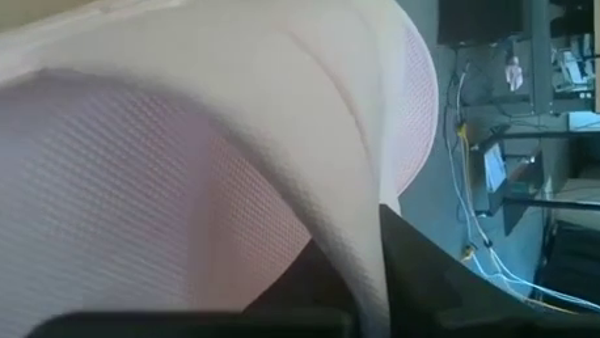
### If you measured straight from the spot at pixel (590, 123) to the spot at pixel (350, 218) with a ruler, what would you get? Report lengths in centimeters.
It's about 355.6 cm.

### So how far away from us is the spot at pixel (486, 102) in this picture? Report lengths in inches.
117.6 in or so.

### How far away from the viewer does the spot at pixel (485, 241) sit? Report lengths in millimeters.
About 3199 mm.

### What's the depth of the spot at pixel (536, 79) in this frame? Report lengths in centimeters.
The depth is 268.3 cm.

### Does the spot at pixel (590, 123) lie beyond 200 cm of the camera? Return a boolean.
True

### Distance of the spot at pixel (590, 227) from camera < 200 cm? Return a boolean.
False

